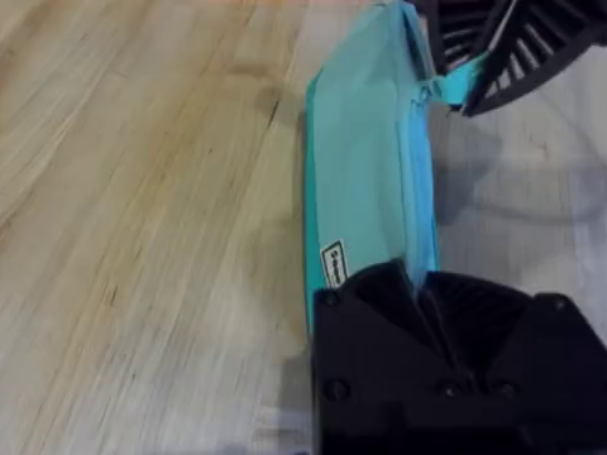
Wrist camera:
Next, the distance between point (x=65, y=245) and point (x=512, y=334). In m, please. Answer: 0.265 m
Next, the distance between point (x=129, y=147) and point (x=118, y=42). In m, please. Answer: 0.113 m
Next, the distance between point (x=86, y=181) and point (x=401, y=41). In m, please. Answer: 0.222 m
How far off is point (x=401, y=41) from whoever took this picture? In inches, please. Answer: 9.0 in
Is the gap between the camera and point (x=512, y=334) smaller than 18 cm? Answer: yes
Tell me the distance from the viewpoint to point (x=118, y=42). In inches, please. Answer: 15.0 in
